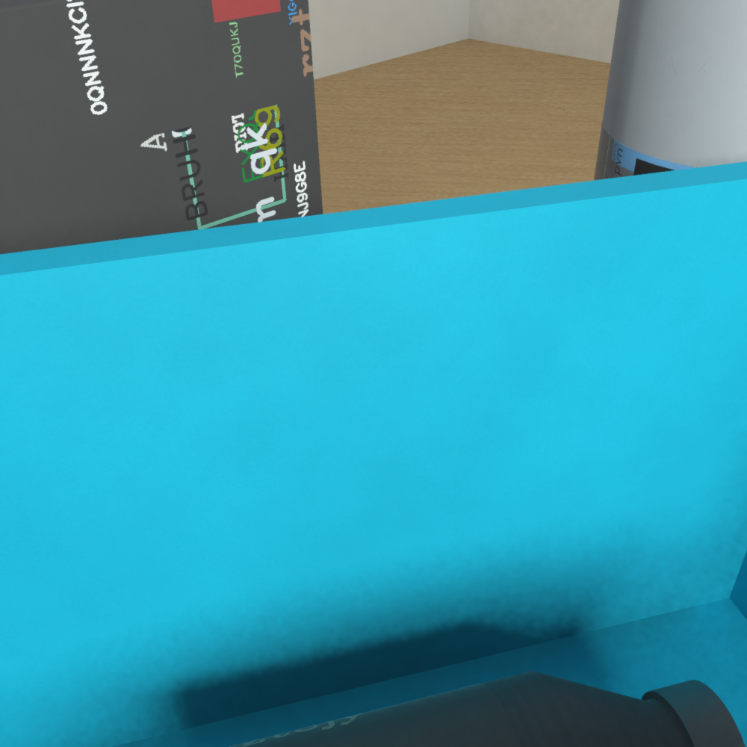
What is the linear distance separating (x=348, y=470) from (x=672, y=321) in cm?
9.5

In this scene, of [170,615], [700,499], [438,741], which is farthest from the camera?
[700,499]

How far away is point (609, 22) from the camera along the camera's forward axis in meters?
3.552

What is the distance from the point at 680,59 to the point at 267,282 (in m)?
0.142

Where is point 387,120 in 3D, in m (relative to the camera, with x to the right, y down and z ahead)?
(0.054, -0.986, 2.996)

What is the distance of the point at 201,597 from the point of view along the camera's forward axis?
8.58 inches

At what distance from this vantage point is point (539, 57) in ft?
12.358

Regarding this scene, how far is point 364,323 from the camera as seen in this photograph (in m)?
0.180

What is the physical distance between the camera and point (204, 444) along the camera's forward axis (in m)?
0.188

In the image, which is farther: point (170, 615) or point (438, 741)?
point (170, 615)

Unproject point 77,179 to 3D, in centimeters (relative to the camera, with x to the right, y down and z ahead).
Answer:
(-9.5, -6.2, 24.8)

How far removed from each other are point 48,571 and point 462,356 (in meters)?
0.120

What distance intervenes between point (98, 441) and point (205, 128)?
0.135 m

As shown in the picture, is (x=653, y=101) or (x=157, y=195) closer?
(x=653, y=101)

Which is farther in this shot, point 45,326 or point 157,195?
point 157,195

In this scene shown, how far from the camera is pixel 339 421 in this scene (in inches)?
7.66

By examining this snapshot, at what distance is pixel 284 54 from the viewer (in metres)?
0.277

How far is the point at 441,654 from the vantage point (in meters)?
0.262

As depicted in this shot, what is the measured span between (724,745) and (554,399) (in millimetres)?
96

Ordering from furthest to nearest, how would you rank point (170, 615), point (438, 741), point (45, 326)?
point (170, 615), point (438, 741), point (45, 326)

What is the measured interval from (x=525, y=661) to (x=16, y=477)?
0.179 meters

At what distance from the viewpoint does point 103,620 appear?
21.4cm

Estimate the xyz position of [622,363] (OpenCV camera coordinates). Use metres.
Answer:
(0.067, -0.003, 0.207)
